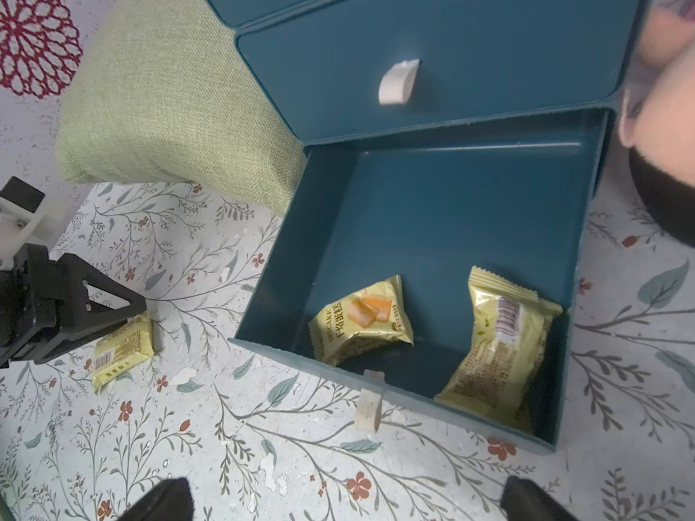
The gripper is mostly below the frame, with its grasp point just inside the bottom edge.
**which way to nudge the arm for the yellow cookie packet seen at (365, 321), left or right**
Right

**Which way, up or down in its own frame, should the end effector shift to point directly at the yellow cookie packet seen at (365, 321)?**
Down

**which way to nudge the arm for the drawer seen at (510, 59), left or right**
Right

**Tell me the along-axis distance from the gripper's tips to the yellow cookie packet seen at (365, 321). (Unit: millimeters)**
139 millimeters

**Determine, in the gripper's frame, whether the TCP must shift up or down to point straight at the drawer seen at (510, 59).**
Up

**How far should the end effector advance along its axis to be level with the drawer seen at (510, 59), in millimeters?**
128 millimeters

